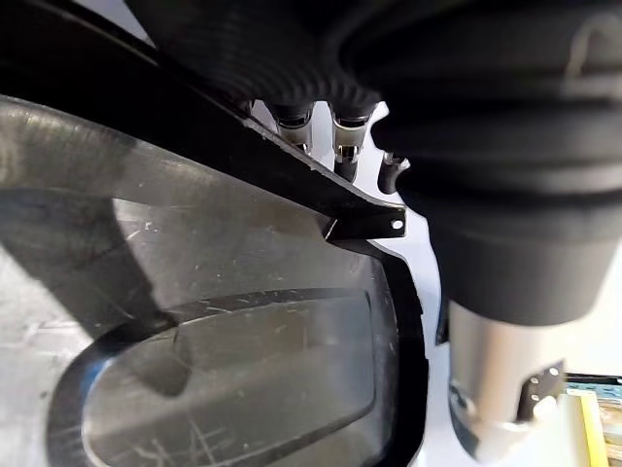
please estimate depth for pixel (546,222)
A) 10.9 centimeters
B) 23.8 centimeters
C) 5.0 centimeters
C)

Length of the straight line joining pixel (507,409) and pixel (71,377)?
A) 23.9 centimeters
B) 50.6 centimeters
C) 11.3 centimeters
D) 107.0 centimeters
C)

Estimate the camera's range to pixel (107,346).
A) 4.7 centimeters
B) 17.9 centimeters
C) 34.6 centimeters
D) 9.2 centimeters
D)

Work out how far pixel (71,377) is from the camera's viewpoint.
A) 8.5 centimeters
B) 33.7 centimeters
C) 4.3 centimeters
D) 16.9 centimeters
A)

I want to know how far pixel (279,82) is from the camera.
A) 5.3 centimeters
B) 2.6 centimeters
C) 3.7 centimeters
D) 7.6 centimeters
D)

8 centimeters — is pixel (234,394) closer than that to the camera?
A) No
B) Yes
A)

